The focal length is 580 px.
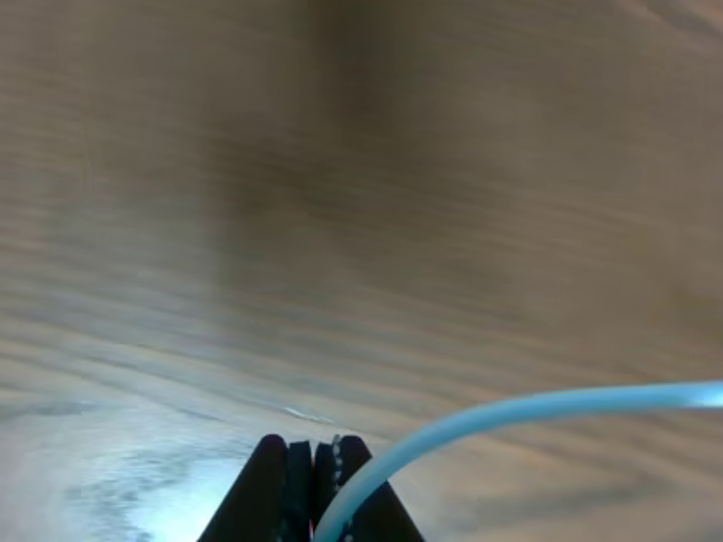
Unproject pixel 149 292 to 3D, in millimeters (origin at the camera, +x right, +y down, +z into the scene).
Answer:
(-74, 7, 194)

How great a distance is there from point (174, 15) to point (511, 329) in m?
0.168

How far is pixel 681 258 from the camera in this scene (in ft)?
0.772

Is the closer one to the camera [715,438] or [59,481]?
[59,481]

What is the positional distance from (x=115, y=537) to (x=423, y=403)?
11.8 centimetres

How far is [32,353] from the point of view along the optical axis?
186 millimetres

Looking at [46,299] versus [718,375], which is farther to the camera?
[718,375]

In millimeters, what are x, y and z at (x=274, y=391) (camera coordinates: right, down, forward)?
(-31, 43, 203)

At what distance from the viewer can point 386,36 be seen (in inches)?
8.34

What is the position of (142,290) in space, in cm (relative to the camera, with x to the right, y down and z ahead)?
(-7.6, 0.7, 19.4)

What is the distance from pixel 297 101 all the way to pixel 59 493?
16.0 centimetres

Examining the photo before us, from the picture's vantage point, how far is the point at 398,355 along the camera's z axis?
0.695 feet

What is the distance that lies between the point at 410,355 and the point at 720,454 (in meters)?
0.132

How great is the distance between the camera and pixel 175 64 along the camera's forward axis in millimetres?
196

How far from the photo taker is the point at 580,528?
22.6 cm

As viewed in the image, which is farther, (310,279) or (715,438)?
(715,438)

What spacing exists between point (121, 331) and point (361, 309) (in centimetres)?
8.5

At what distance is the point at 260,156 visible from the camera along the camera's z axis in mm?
202

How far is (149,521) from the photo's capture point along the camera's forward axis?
0.635 ft

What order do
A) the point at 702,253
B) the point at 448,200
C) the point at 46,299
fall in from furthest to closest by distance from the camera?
the point at 702,253
the point at 448,200
the point at 46,299

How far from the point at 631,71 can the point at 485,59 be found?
60mm

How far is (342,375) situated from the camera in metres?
0.208

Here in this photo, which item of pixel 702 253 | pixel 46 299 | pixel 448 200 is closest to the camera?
pixel 46 299
